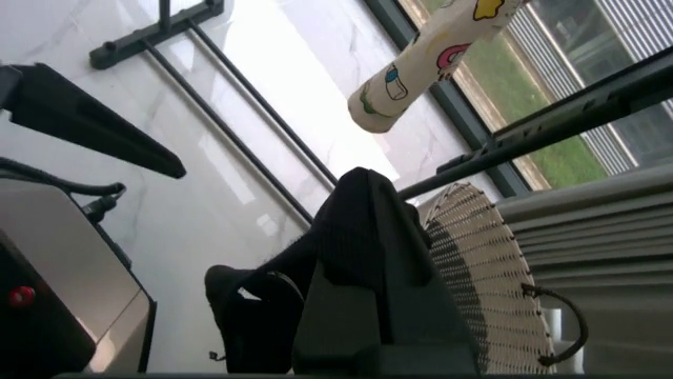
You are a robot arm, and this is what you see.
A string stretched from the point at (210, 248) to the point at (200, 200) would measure 4 inches.
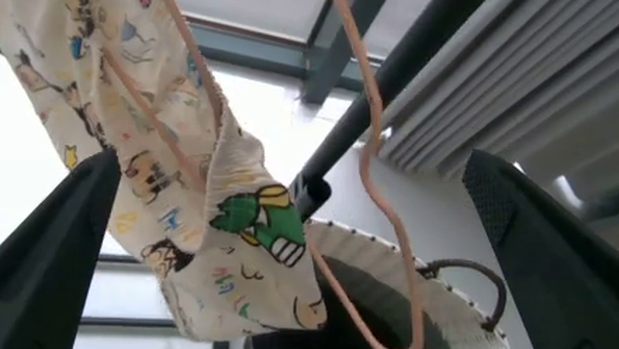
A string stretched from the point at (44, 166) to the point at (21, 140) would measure 3 inches.
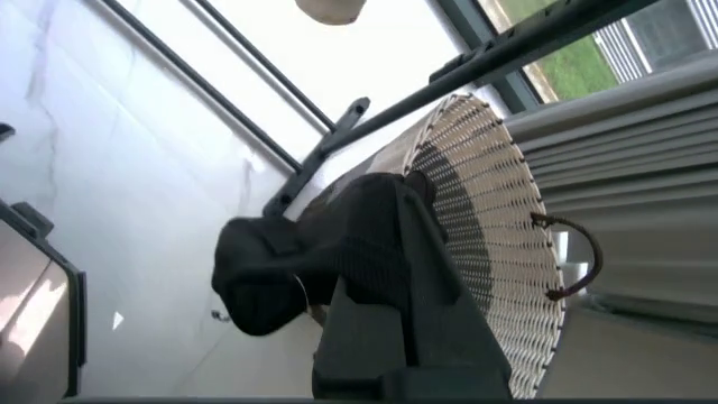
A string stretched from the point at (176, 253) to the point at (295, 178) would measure 11 inches.
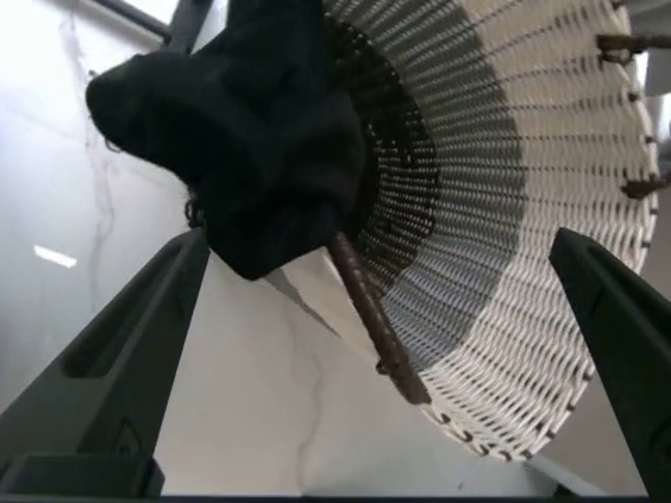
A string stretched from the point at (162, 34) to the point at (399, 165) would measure 14 inches.
